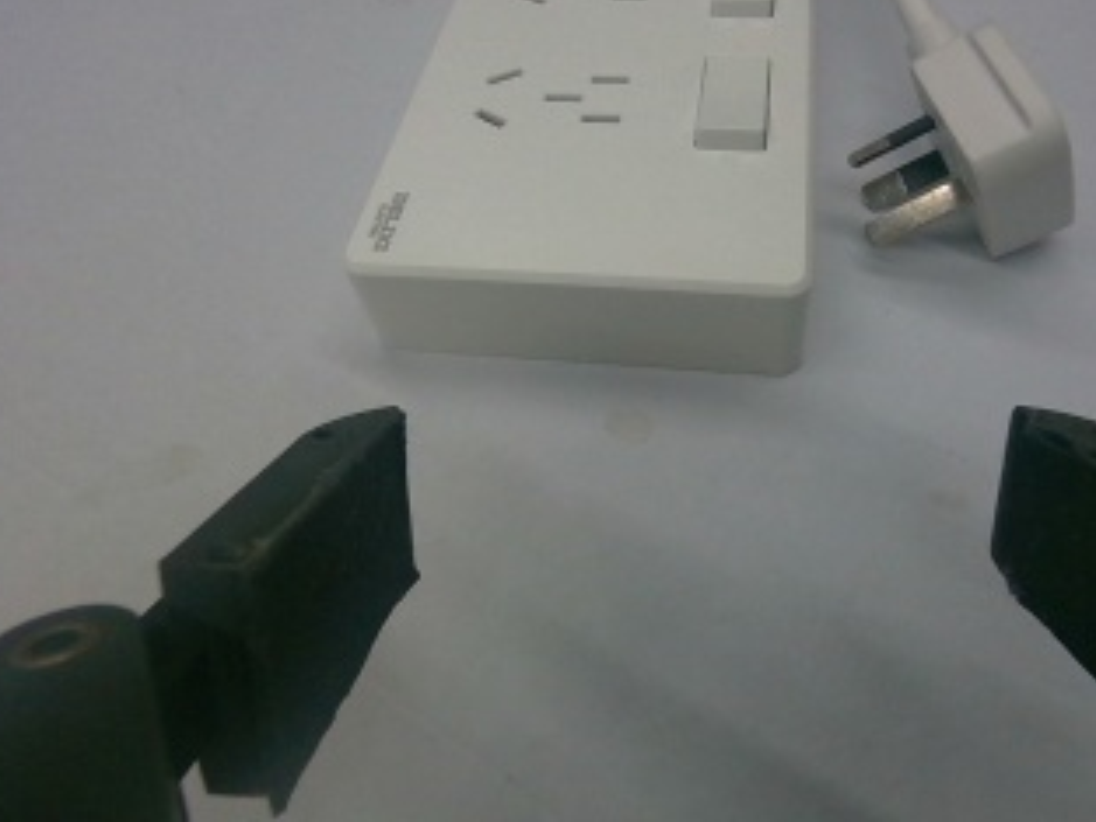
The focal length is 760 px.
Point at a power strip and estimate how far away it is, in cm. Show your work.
Pixel: (593, 176)
Edges: (376, 178), (810, 178)
Apparent size = 810 - 376 = 434 px
Real size: about 8.5 cm
Distance = focal length * real size / apparent size = 760 * 8.5 / 434 = 14.9 cm
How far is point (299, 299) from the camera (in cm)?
16.9
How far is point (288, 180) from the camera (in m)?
0.191
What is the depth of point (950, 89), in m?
0.143
